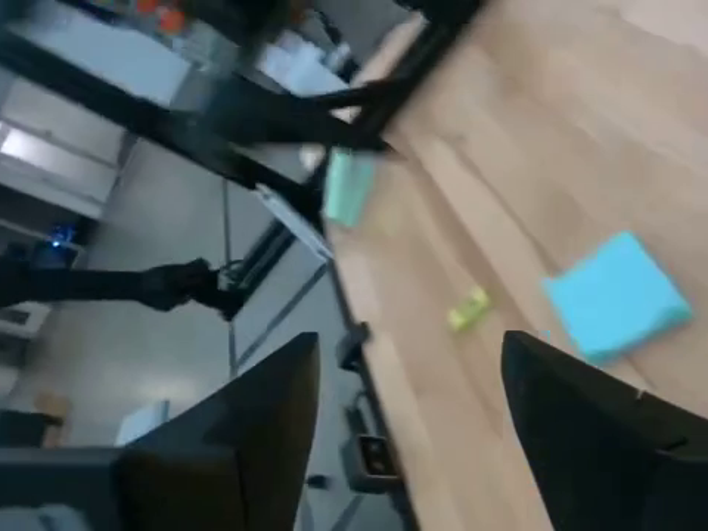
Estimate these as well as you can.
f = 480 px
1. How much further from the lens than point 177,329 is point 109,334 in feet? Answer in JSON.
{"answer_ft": 4.6}
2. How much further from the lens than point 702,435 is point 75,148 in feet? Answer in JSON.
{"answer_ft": 18.2}
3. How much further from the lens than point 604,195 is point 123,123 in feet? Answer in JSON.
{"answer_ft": 0.7}
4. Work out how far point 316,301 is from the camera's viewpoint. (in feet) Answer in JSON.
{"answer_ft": 7.4}
